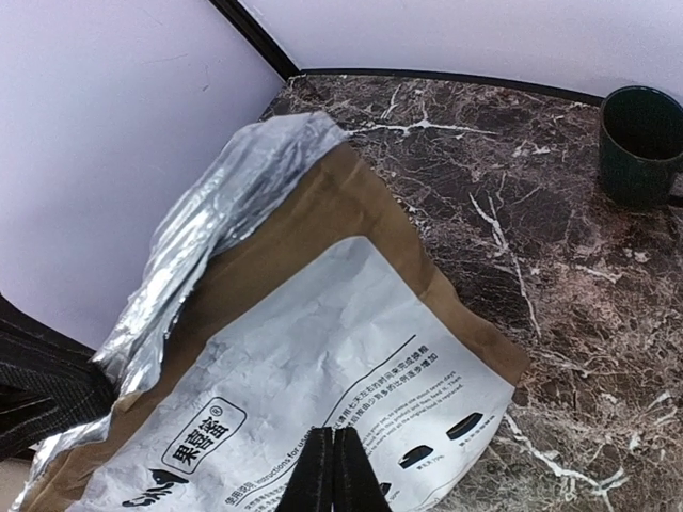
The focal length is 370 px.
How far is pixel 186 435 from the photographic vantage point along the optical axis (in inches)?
4.58

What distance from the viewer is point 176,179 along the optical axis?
638 millimetres

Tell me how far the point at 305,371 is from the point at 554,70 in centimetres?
45.9

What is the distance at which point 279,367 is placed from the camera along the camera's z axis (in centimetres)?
12.2

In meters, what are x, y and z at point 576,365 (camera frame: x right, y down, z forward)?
(0.209, 0.093, 0.256)

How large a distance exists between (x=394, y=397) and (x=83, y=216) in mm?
613

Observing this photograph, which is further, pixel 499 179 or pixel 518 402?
pixel 499 179

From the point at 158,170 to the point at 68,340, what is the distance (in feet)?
1.991

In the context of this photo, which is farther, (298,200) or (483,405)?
(483,405)

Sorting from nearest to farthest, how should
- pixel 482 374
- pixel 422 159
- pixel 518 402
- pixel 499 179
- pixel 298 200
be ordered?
pixel 298 200 < pixel 482 374 < pixel 518 402 < pixel 499 179 < pixel 422 159

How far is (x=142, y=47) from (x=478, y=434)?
0.689m

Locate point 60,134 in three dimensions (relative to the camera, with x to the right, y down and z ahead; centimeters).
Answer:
(-43.9, -19.7, 45.6)

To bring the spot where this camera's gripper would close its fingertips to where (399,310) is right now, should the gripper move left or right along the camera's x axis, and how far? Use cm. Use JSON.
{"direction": "right", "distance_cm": 2.3}

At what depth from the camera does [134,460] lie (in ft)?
0.362

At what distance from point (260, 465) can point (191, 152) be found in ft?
2.075

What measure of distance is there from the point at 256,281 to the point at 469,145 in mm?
373

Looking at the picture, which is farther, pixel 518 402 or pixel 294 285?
pixel 518 402

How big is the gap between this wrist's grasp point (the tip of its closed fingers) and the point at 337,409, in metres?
0.038

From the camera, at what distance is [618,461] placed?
7.94 inches

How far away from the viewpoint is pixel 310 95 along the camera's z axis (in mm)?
615

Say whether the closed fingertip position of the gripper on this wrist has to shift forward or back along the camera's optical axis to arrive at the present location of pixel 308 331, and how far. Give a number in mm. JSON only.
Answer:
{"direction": "forward", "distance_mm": 28}

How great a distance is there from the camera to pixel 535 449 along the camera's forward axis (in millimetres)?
246

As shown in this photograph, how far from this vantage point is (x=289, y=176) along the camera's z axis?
0.100 metres

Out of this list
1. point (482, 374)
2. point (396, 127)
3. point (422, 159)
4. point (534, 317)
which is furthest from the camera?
point (396, 127)

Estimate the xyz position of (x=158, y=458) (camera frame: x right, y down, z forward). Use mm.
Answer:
(-66, 77, 114)

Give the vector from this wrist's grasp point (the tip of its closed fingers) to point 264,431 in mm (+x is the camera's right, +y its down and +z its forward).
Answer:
(-26, 13, 31)

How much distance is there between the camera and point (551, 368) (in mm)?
267
